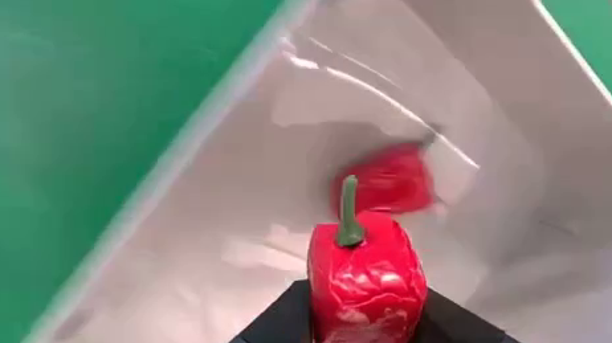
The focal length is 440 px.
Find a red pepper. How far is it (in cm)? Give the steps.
Pixel: (363, 265)
Edges: (307, 273), (419, 261)
Apparent span = √((419 - 307)² + (273 - 261)²) = 113 px
Physical span ≈ 2.3 cm
Depth = focal length × physical span / apparent span = 440 × 2.3 / 113 = 9.0 cm
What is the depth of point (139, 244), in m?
0.165
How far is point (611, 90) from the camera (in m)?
0.192
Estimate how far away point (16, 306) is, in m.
0.164
